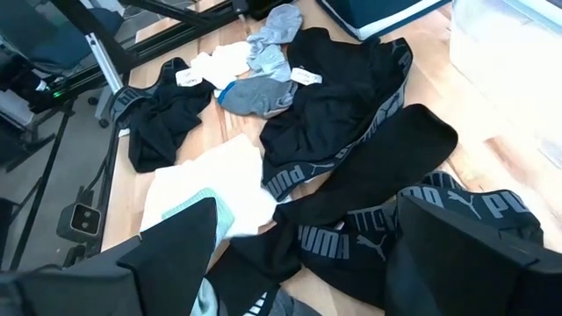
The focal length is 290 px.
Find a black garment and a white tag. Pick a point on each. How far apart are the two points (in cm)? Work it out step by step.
Black garment: pixel (159, 110), depth ≈ 50.8 cm
White tag: pixel (303, 77), depth ≈ 45.6 cm
Gap in the image plane ≈ 25.9 cm
Depth gap = 50.8 - 45.6 = 5.2 cm
Straight-line distance = sqrt(gap in the image plane^2 + depth gap^2) = sqrt(25.9^2 + 5.2^2) = 26.4 cm
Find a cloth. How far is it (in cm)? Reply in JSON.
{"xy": [260, 96], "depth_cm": 47.8}
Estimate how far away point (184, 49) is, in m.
0.670
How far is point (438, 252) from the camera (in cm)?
8.4
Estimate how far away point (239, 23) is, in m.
0.656
